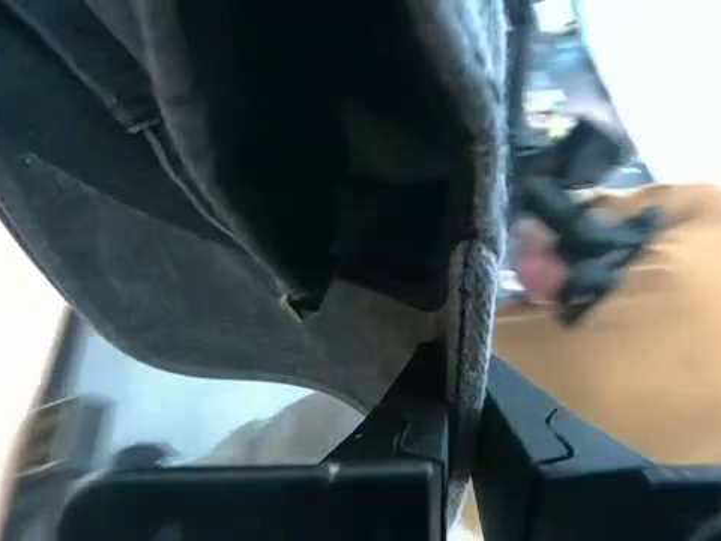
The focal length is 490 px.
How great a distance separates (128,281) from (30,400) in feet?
0.911

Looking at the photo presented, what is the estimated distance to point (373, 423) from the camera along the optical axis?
0.226ft

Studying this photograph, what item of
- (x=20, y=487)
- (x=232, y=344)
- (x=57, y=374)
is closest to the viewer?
(x=232, y=344)

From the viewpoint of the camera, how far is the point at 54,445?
32.4 centimetres

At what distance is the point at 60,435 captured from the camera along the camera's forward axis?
326 mm

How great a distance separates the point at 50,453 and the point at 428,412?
339 mm

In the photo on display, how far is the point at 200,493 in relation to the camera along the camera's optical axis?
0.121 ft

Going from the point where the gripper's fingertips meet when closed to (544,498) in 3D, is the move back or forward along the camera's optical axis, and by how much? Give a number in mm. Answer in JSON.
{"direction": "back", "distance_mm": 55}

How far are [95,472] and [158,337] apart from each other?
23.5 centimetres

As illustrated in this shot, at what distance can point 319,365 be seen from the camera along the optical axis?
0.144 metres

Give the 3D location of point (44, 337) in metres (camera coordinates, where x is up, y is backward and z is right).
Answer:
(-0.050, -0.381, -0.234)

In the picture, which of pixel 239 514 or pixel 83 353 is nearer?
pixel 239 514

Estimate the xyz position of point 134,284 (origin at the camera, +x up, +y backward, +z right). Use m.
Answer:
(-0.004, -0.148, -0.066)

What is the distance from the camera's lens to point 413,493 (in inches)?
1.38

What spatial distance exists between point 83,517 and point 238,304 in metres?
0.109

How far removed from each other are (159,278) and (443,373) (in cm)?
9.7

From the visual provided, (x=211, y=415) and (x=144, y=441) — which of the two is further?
(x=211, y=415)

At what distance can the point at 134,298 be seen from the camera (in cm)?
14.9

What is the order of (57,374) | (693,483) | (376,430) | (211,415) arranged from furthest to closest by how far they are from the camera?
(211,415), (57,374), (376,430), (693,483)

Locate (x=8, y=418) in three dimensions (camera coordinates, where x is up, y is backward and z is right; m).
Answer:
(-0.099, -0.342, -0.233)

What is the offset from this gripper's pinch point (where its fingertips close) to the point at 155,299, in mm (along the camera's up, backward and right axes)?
(11, -42, -81)

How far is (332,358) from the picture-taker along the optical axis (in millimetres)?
140

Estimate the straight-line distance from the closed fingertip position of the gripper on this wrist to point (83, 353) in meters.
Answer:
0.379

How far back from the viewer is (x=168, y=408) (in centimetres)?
44.2

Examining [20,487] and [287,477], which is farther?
[20,487]
